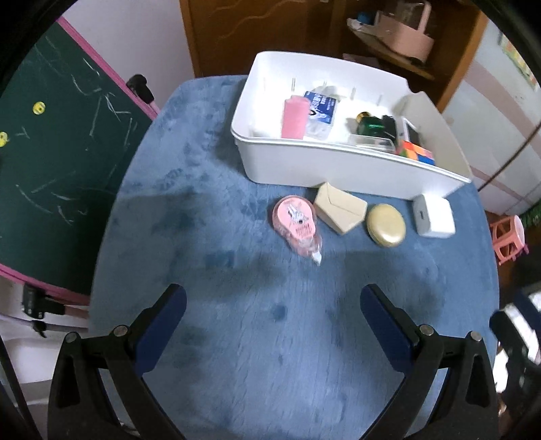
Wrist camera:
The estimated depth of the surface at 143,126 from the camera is 16.6 inches.
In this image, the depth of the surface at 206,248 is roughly 8.6 inches.
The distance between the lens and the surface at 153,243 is 8.6 inches.
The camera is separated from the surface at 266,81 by 12.3 inches.
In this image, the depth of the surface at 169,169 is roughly 10.3 inches.
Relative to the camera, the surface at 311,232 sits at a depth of 8.3 inches.
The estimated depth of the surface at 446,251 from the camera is 8.6 inches.
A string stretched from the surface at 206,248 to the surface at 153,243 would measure 2.8 inches.
